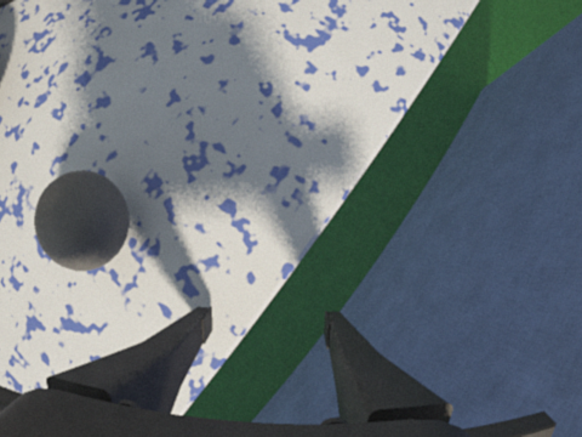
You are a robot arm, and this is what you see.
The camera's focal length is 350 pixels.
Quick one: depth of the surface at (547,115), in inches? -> 22.2 inches.
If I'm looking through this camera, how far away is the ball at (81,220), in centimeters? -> 10.7 centimeters.
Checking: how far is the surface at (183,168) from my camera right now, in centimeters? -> 14.6 centimeters.
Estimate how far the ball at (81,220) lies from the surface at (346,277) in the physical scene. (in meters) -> 1.024 meters.
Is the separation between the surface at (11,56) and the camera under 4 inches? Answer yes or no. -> No.
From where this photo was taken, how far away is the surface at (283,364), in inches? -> 41.6 inches.
